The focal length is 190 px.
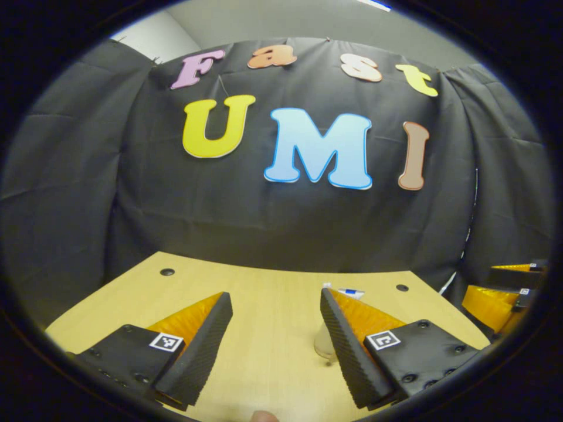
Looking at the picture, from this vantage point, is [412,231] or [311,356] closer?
[311,356]

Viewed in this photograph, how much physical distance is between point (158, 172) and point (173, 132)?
18.4 centimetres

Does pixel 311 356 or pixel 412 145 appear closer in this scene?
pixel 311 356

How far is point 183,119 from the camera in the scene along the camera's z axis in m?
0.545

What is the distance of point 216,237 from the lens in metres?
0.645

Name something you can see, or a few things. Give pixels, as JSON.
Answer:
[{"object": "cup", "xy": [325, 343]}]

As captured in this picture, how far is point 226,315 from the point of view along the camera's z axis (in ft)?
0.400

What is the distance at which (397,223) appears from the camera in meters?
0.612

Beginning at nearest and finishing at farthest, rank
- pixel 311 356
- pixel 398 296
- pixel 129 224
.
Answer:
pixel 311 356 < pixel 398 296 < pixel 129 224

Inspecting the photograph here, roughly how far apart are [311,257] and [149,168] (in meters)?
0.738

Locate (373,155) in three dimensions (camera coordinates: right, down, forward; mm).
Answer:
(321, -222, 576)

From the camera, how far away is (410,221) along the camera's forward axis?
23.18 inches

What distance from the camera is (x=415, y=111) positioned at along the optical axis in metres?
0.500

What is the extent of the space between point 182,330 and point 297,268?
631 mm

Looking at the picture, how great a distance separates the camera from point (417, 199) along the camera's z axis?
559 millimetres

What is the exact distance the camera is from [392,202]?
0.602 metres

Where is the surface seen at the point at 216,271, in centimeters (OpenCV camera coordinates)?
(-23.2, 24.6, 61.2)

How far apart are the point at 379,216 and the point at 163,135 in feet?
2.898
